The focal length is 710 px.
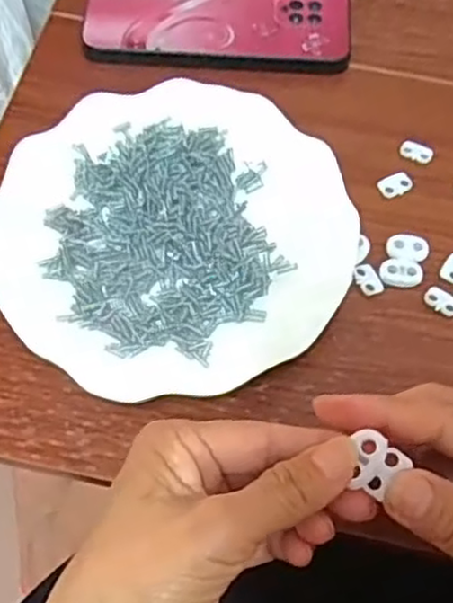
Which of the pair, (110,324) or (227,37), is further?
(227,37)

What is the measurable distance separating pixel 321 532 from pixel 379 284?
162mm

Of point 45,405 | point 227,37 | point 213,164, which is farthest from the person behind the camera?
point 227,37

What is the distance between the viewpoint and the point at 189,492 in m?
0.242

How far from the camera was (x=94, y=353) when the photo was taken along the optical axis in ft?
1.115

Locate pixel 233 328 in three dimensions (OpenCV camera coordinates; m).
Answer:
(0.003, 0.014, 0.357)

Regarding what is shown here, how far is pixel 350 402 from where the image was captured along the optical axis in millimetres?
259

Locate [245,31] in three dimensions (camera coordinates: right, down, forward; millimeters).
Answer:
(12, -165, 455)

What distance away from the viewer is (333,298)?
355 millimetres

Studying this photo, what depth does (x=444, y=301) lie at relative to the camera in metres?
0.374

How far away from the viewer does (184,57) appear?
45.3cm

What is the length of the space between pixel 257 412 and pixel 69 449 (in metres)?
0.094

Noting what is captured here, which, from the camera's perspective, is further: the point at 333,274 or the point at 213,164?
the point at 213,164

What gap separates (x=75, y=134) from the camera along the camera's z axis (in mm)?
404

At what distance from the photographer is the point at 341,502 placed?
0.251 m

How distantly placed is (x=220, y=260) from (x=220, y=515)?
0.585 ft

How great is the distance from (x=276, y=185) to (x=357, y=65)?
117mm

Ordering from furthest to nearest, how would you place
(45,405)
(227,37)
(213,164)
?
(227,37) > (213,164) > (45,405)

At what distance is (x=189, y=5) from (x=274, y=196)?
152mm

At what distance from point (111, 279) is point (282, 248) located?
92 mm

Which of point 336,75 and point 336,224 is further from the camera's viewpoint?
point 336,75

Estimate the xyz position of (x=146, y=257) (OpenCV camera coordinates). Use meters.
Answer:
(-0.042, -0.023, 0.377)

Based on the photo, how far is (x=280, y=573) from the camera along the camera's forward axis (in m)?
0.464
